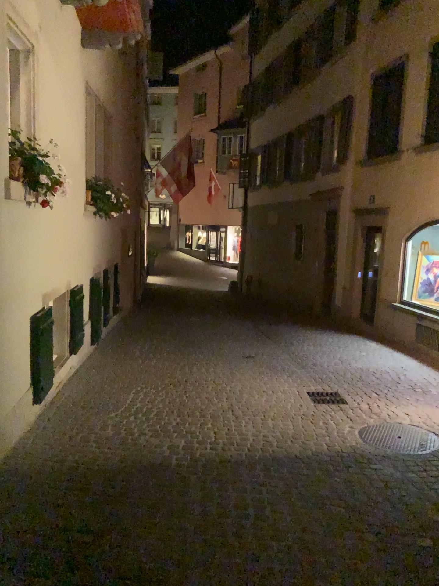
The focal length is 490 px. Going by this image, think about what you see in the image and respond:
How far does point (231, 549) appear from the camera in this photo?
264cm

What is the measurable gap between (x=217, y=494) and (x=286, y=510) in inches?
18.5

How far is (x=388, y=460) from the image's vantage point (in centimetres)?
394

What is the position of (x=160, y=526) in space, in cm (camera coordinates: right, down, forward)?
(-34, 140, 284)

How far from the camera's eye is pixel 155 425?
4.43 metres

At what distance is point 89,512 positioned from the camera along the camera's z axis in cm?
294

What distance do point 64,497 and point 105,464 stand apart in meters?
0.52

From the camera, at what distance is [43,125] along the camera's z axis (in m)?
4.30

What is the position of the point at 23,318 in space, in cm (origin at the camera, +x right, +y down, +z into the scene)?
(-162, 26, 402)

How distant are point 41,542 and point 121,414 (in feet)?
6.61

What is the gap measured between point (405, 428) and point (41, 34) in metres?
4.94

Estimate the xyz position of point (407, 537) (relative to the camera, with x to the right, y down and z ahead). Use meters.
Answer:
(1.10, 1.46, 2.84)

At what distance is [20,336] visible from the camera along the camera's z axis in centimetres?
397

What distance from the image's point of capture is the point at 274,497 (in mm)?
3242

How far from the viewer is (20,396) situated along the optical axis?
12.9ft

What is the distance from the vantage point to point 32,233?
4.07 m
